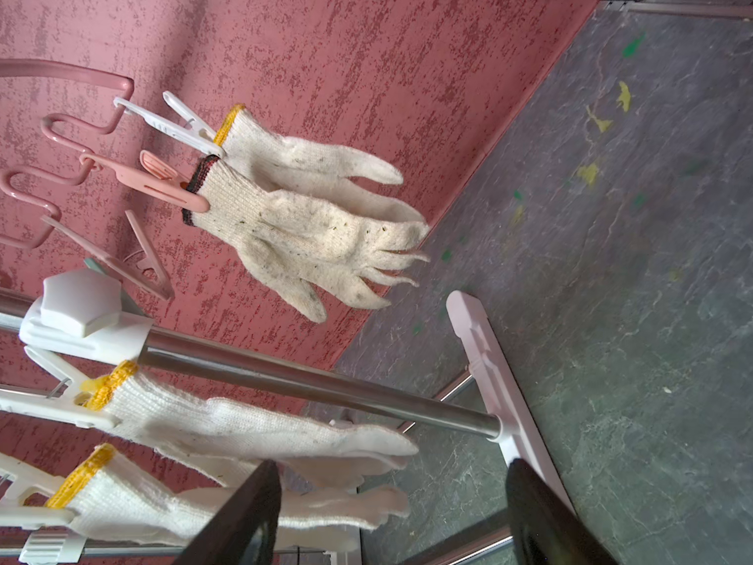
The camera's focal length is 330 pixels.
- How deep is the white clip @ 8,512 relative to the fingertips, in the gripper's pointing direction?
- Moving straight along its axis, the tool tip reaches the level of the white clip @ 8,512 after 2.6 centimeters.
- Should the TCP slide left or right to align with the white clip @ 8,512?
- Measured against the claw, the white clip @ 8,512 lies left.
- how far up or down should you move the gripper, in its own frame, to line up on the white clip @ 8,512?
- The up/down offset of the white clip @ 8,512 from the tool axis, in the gripper's frame, is 5.9 centimeters down.
